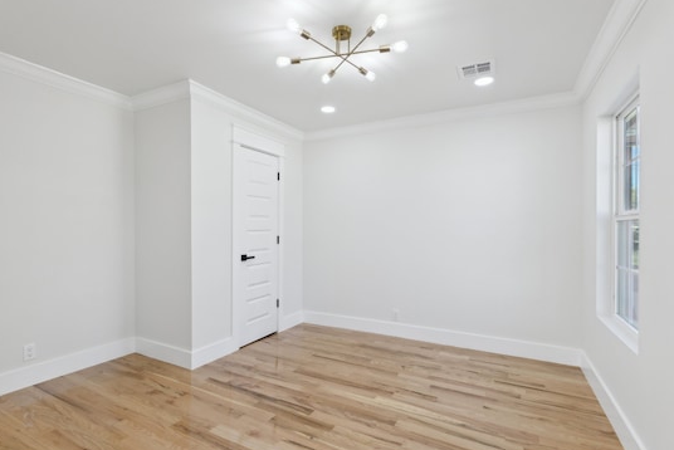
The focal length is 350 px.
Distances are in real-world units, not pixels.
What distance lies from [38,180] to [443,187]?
3949 mm

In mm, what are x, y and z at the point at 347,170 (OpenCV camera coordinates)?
(141, -725, 4623)

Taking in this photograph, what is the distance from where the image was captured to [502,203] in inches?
147

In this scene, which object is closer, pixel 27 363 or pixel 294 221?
pixel 27 363

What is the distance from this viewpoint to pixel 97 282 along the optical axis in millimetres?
3383

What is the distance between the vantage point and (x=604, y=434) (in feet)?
7.28

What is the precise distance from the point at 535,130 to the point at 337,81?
2.10 m

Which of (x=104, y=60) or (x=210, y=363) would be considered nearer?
(x=104, y=60)

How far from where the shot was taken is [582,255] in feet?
11.0

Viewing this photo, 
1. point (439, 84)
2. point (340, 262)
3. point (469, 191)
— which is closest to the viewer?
point (439, 84)

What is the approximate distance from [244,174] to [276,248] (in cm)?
106

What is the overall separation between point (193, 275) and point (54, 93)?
2008mm

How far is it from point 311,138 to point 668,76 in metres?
3.81

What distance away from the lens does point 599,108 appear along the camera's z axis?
2.77m

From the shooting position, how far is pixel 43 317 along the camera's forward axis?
298 centimetres

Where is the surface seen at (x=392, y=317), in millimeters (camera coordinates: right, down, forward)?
(697, 1158, 4299)

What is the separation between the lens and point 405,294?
4224mm

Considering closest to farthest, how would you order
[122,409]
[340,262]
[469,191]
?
[122,409] < [469,191] < [340,262]

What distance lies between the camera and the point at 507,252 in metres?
3.70

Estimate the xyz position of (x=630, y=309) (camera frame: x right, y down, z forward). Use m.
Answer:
(2.08, 0.60, 2.45)

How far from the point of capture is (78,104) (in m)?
3.24

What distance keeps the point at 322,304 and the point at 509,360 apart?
2.36 m

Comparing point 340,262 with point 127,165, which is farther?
point 340,262
